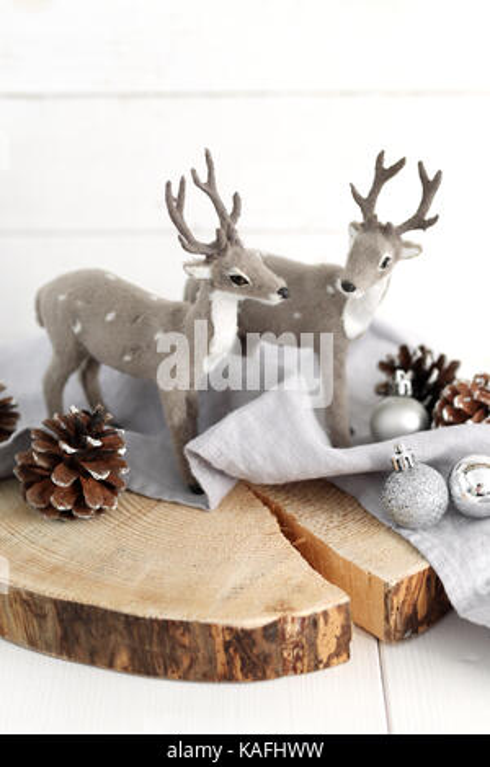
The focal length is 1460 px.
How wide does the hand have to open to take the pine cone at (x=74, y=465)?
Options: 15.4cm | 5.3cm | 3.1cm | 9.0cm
5.3cm
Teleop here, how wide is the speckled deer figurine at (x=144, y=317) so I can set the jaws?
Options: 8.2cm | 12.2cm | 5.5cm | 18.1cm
12.2cm
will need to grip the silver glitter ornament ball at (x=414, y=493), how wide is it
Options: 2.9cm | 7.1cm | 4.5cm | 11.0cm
2.9cm
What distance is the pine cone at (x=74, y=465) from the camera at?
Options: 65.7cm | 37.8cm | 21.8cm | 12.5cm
65.7cm
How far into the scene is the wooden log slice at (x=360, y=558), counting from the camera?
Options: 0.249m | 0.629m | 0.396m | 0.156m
0.629m
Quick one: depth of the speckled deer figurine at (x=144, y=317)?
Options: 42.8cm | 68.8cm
68.8cm
